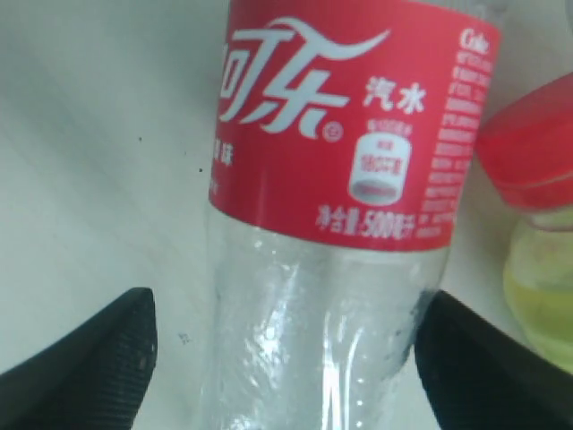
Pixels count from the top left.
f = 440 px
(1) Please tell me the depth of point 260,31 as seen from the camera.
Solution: 3.3 inches
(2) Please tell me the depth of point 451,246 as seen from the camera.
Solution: 5.5 inches
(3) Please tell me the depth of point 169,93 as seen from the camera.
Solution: 5.5 inches
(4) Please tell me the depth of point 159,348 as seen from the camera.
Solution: 4.3 inches
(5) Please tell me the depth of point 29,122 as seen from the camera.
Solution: 5.9 inches
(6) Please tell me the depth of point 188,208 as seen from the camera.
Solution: 5.9 inches
